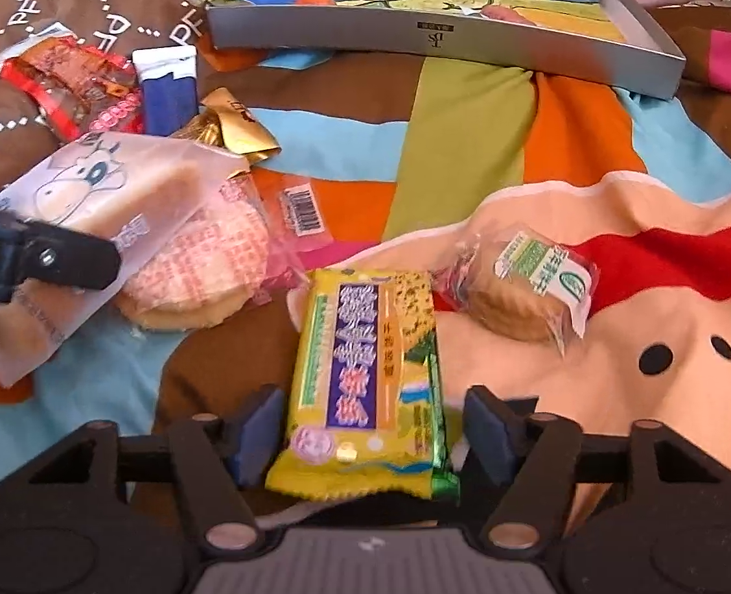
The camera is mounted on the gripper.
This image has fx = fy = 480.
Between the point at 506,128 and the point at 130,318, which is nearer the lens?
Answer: The point at 130,318.
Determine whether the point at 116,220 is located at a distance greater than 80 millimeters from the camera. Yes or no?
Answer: Yes.
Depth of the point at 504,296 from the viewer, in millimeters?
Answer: About 187 millimeters.
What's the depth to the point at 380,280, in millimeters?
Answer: About 193 millimeters.
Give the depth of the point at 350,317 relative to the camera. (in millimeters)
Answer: About 173 millimeters.
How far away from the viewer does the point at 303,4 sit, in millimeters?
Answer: About 292 millimeters.
